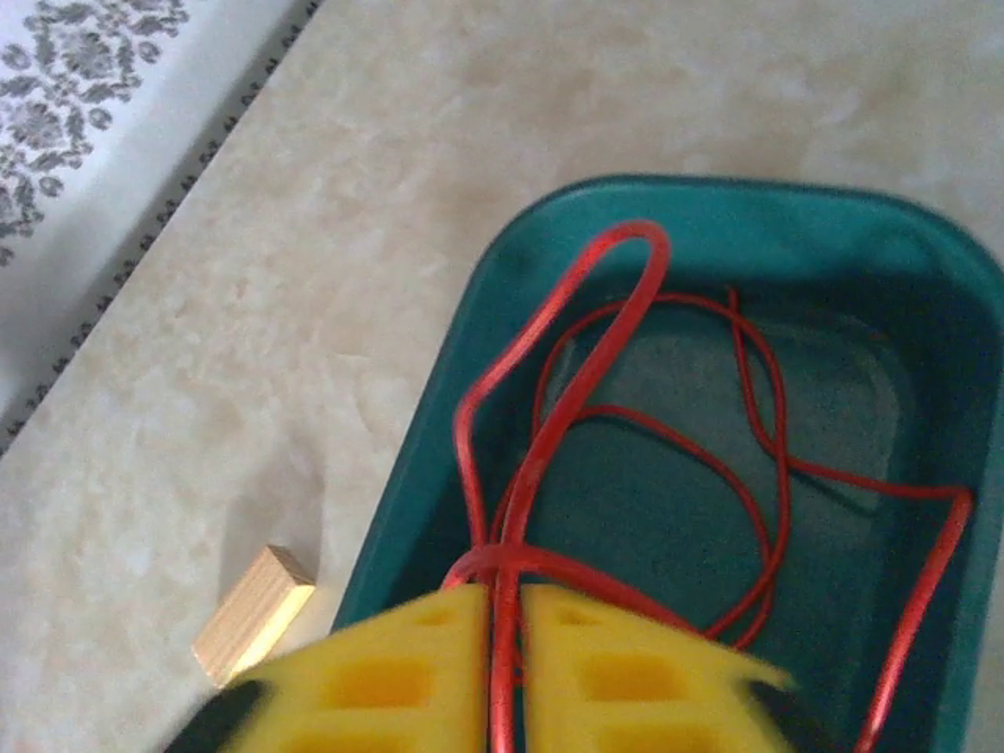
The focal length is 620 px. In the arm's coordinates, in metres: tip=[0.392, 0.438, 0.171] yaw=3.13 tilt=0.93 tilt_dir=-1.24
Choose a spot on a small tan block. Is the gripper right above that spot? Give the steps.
Small tan block: at (259, 607)
Where the gripper would land: (506, 616)
Offset right in the image ≈ -0.181 m
Offset up in the image ≈ 0.013 m
Image right, in the arm's axes = (cos(yaw), sin(yaw)) = (cos(3.13), sin(3.13)) = (-1.000, 0.012)
Image up, in the arm's axes = (-sin(yaw), cos(yaw)) = (-0.012, -1.000)
Move = offset right × image right + offset up × image up = -0.181 × (-1.000, 0.012) + 0.013 × (-0.012, -1.000) = (0.181, -0.015) m
Goal = tip + move = (0.392, 0.438) + (0.181, -0.015) = (0.573, 0.423) m
Length of the move = √(0.181² + (-0.015)²) = 0.182 m
Lined up (within 0.02 m)? 0.182 ≥ 0.02, so no
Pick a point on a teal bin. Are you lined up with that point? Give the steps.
Teal bin: at (876, 301)
Where the gripper would land: (506, 616)
Offset right in the image ≈ 0.083 m
Offset up in the image ≈ 0.103 m
Image right, in the arm's axes = (cos(yaw), sin(yaw)) = (cos(3.13), sin(3.13)) = (-1.000, 0.012)
Image up, in the arm's axes = (-sin(yaw), cos(yaw)) = (-0.012, -1.000)
Move = offset right × image right + offset up × image up = 0.083 × (-1.000, 0.012) + 0.103 × (-0.012, -1.000) = (-0.084, -0.102) m
Goal = tip + move = (0.392, 0.438) + (-0.084, -0.102) = (0.308, 0.336) m
Length of the move = √((-0.084)² + (-0.102)²) = 0.132 m
Lined up (within 0.02 m)? 0.132 ≥ 0.02, so no
